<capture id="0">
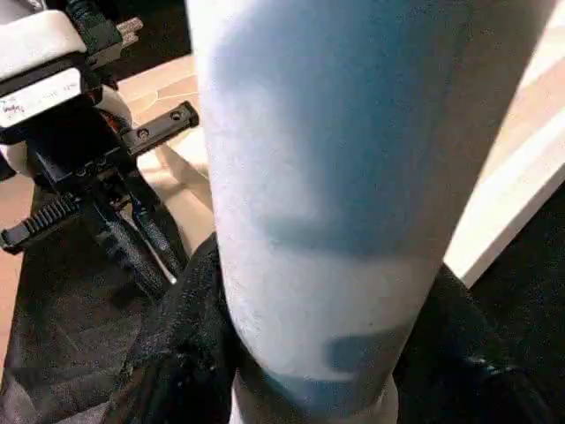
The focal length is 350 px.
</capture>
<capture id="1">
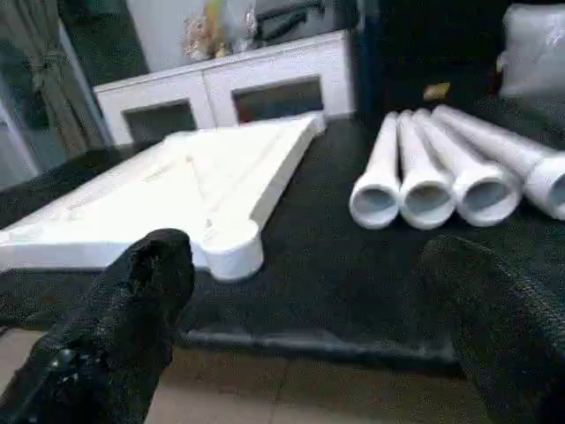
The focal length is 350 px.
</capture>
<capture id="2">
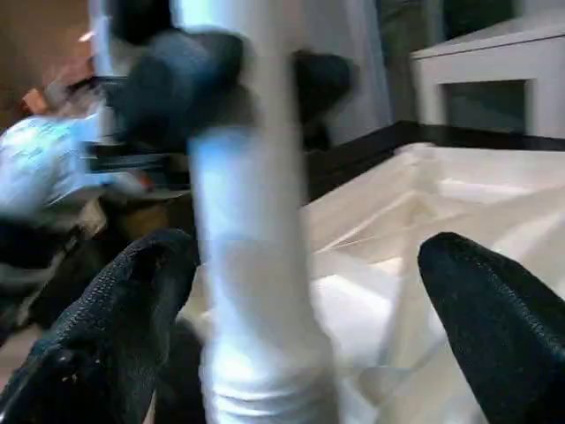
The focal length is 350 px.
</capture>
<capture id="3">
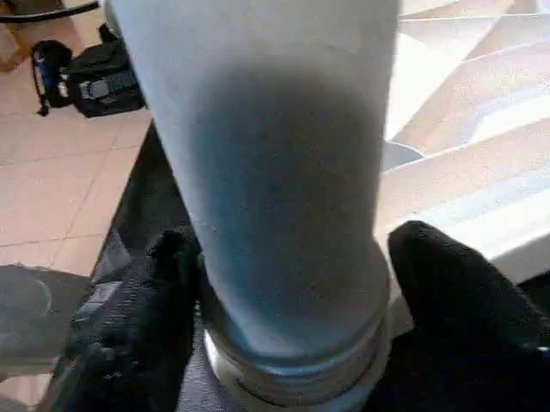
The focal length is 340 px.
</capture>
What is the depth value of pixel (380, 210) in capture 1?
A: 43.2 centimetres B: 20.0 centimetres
A
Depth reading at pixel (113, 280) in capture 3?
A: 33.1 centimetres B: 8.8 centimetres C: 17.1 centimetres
C
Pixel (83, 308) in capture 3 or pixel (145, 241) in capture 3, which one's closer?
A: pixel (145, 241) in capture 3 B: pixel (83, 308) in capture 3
B
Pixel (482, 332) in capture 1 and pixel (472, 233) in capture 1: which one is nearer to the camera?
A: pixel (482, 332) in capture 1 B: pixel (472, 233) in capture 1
A
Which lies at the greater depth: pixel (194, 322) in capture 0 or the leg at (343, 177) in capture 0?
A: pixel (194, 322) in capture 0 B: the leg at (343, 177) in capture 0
A
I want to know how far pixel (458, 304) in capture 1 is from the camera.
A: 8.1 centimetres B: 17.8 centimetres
A
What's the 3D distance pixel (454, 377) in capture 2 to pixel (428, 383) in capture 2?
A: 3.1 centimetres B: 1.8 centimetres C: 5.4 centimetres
B
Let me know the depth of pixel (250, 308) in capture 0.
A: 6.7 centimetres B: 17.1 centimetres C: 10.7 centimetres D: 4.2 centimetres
A
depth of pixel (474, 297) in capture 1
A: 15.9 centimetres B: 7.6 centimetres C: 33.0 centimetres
B
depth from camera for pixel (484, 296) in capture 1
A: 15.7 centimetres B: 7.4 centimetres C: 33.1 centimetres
B
